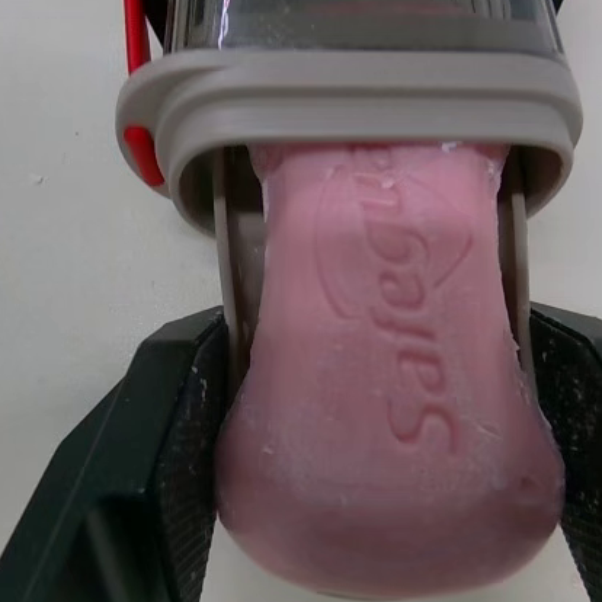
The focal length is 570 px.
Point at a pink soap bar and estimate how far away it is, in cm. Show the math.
Position in the image: (383, 412)
Endpoints: (390, 147), (390, 598)
Apparent span = 598 - 147 = 451 px
Physical span ≈ 6.0 cm
Distance from the camera = focal length × physical span / apparent span = 570 × 6.0 / 451 = 7.6 cm
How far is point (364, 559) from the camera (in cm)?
6.8
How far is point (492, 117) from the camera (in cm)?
8.2
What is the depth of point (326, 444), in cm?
7.0
